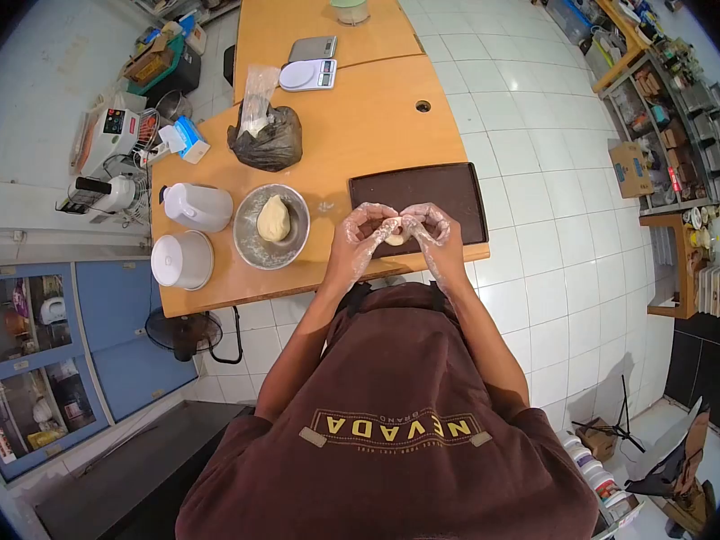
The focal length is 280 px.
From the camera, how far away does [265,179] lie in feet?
2.705

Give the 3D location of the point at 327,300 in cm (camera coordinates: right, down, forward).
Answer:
(-4.6, 4.4, 39.6)

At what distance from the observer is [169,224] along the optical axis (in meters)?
0.853

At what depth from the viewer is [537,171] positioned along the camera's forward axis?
132.9 cm

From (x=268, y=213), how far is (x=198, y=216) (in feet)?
0.678

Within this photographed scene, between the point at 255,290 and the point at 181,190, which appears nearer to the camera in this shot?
the point at 181,190

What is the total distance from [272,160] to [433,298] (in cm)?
60.6

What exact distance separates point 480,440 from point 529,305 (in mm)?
1458

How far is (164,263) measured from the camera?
735 mm

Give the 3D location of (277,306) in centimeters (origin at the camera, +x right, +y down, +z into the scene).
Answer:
(-49.1, 21.5, 159.3)

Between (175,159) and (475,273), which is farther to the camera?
(475,273)

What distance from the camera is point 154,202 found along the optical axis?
87.1 cm

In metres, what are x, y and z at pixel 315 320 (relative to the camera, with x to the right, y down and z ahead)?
(-0.066, 0.074, 0.399)

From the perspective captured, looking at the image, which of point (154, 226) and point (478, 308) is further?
point (154, 226)

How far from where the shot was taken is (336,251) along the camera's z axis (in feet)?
1.307

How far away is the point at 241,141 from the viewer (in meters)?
0.692

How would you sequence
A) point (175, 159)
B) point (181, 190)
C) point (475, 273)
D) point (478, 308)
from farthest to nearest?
1. point (475, 273)
2. point (175, 159)
3. point (181, 190)
4. point (478, 308)

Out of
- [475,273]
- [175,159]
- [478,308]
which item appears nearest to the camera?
[478,308]

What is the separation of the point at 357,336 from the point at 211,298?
0.729 meters

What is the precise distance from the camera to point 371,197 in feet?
2.551

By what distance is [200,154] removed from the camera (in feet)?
2.672

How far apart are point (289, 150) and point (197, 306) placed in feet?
2.079

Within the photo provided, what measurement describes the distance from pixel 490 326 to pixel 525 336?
1322 millimetres
